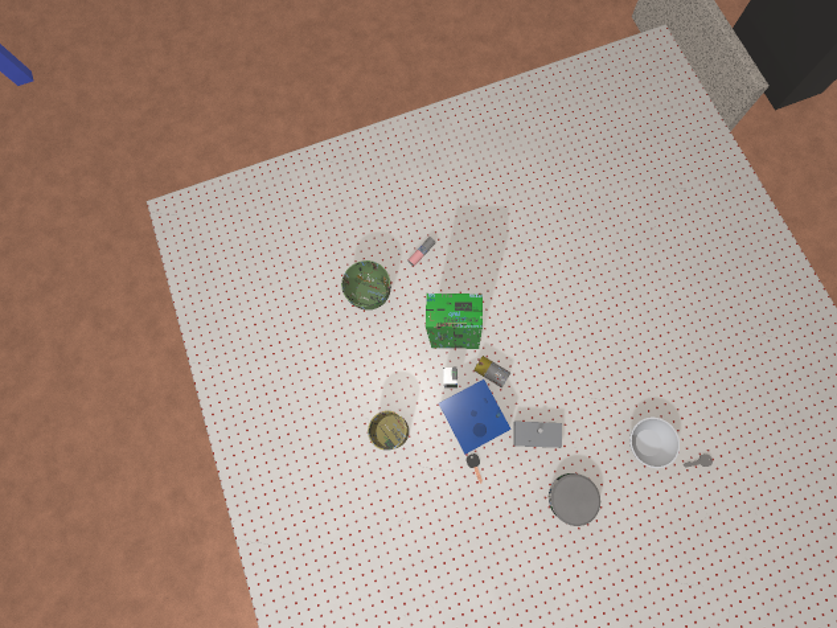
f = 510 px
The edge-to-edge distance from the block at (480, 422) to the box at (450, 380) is 1.3 cm.
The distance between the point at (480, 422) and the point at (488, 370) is 9.7 cm.
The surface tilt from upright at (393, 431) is 90°.
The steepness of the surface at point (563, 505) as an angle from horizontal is 1°.
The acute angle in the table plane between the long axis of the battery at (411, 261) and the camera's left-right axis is 48°.
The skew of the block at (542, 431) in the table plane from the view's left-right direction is 3°.
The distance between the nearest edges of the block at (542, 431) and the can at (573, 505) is 4.5 cm.
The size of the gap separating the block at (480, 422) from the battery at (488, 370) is 0.8 cm.
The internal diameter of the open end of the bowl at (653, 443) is 8.1 cm.
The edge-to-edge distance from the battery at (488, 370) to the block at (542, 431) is 6.4 cm.
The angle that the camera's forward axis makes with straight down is 16°.
